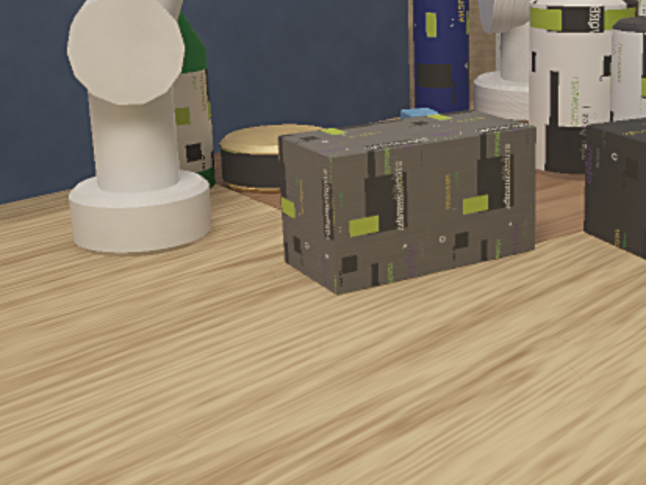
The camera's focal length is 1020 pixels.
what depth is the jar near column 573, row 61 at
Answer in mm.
708

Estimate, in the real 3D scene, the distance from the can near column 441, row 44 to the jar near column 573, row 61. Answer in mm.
238

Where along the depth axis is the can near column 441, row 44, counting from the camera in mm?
930

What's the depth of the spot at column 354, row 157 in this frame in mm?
520

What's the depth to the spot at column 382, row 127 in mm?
579

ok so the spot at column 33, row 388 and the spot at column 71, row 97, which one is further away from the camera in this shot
spot at column 71, row 97

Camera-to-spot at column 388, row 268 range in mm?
547

